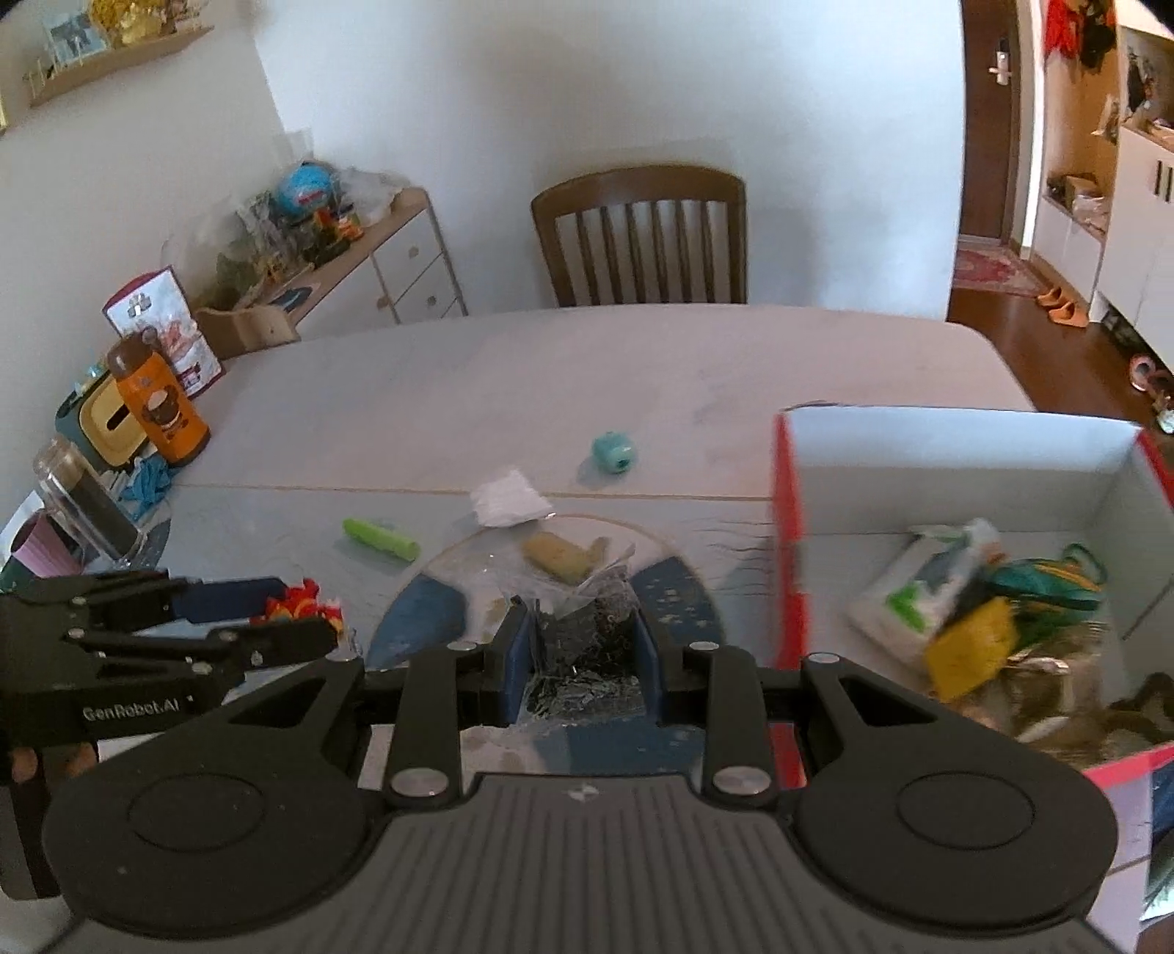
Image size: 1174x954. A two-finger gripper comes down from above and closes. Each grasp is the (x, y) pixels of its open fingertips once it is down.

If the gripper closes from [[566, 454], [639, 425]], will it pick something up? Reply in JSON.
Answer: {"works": false, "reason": "misses"}

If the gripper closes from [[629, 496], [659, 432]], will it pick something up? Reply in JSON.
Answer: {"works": false, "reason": "misses"}

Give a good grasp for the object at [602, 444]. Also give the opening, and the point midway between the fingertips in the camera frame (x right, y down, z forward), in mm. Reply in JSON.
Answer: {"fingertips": [[583, 465], [646, 452]], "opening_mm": 52, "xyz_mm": [26, -25, 443]}

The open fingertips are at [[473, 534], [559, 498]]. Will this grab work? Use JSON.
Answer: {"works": true}

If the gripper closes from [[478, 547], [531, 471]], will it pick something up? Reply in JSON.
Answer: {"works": true}

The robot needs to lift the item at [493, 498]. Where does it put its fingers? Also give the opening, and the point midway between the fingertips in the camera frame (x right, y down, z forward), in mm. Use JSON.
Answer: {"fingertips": [[469, 528], [553, 492]], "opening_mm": 71, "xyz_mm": [-56, 16, 424]}

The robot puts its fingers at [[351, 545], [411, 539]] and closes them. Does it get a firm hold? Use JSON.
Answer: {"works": false, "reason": "slips"}

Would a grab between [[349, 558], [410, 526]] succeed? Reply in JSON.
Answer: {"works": true}

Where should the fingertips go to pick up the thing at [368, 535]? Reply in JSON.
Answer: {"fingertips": [[368, 558], [393, 526]]}

